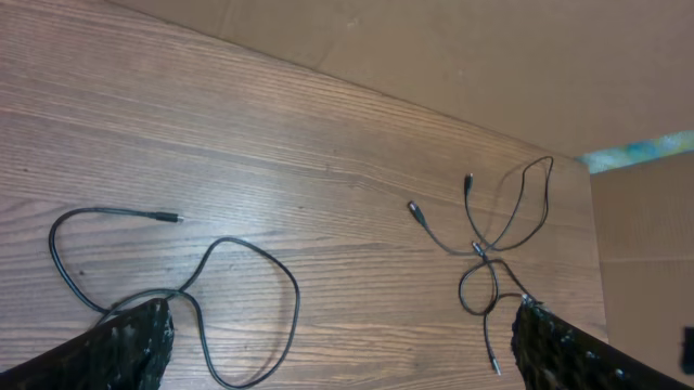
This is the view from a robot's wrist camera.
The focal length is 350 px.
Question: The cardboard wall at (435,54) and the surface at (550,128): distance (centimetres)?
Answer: About 34.8 cm.

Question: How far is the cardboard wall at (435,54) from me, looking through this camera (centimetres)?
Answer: About 50.6 cm.

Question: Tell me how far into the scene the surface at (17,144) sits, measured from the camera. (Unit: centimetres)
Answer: About 36.6 cm.

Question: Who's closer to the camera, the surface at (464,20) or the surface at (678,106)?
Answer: The surface at (464,20).

